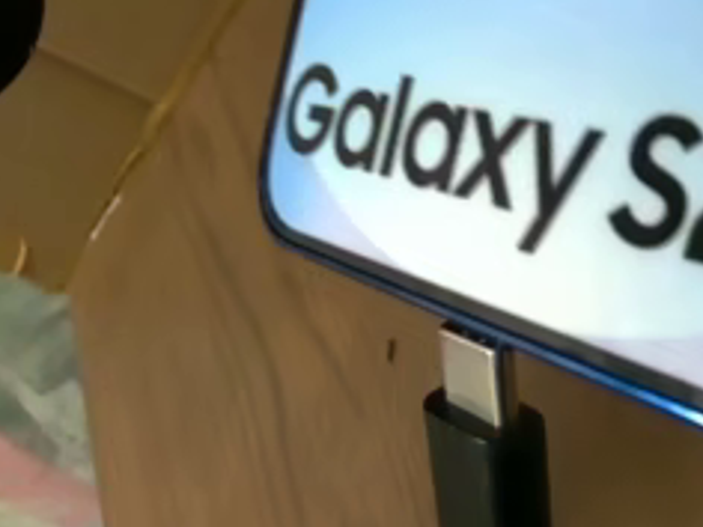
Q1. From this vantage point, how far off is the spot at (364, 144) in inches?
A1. 3.4

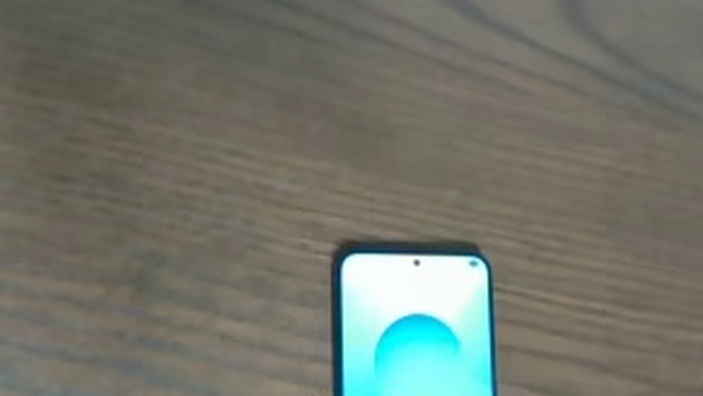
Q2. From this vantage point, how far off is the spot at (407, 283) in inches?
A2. 13.6

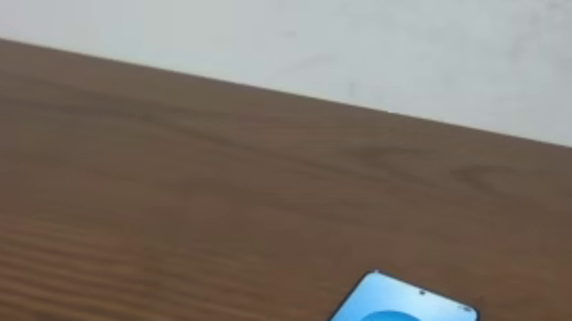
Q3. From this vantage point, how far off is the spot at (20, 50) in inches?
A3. 25.4

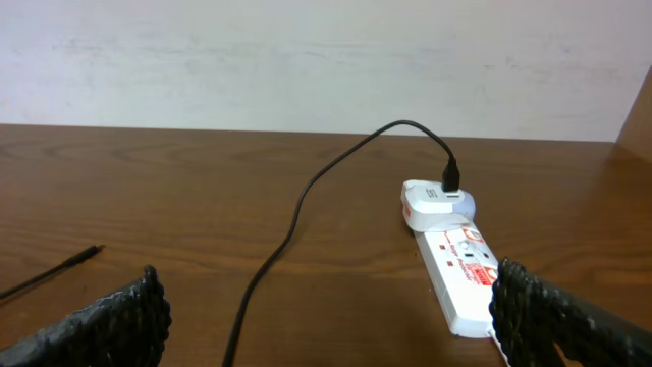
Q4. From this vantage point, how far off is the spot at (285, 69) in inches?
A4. 22.3

